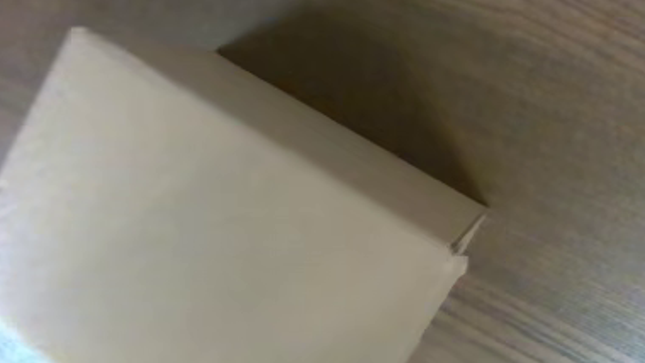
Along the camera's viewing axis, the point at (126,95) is 25.1 cm out.
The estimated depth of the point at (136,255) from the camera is 24.3 cm.
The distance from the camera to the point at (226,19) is 34.6 cm.
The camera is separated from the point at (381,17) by 30.4 cm.
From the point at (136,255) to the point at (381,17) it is 17.5 cm.
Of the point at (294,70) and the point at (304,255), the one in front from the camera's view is the point at (304,255).
